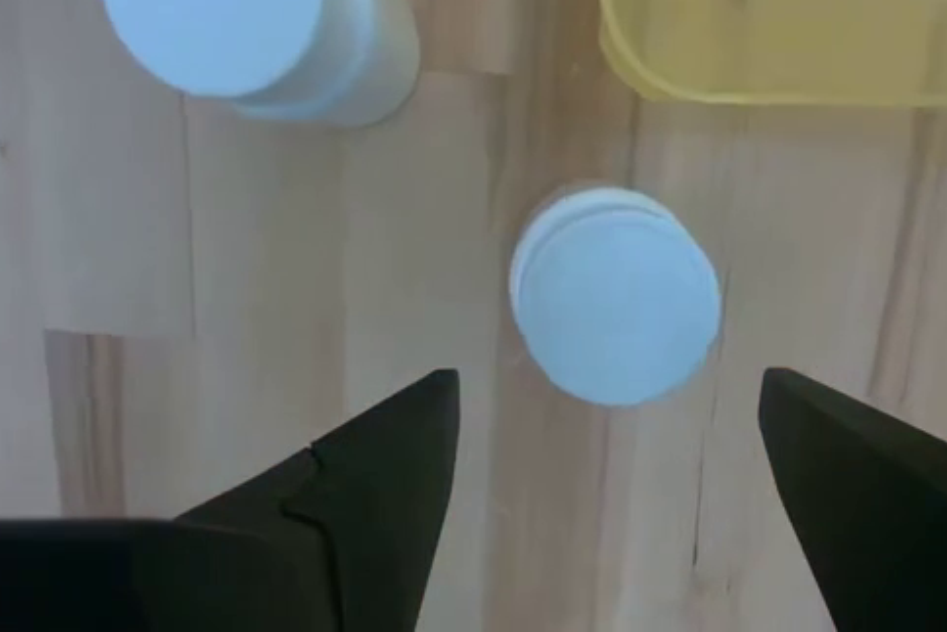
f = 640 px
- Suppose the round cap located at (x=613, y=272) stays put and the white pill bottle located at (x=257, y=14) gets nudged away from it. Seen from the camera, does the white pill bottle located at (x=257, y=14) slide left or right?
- left
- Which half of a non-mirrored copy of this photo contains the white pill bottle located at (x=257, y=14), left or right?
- left
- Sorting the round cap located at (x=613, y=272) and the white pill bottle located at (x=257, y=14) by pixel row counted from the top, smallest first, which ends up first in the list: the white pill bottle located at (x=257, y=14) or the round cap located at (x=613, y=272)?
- the white pill bottle
